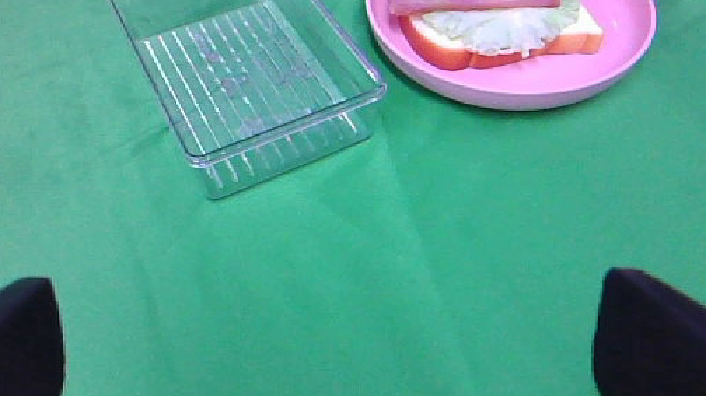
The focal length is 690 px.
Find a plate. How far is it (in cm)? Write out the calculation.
Pixel: (551, 80)
Edges: (367, 12), (654, 12)
Size in the image = 654 - 367 = 287 px
Actual size ≈ 20.8 cm
Distance = focal length · actual size / size in the image = 690 · 20.8 / 287 = 50.0 cm
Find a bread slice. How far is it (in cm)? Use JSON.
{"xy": [446, 52], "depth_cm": 49.8}
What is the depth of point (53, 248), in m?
0.420
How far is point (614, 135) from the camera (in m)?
0.467
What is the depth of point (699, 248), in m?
0.409
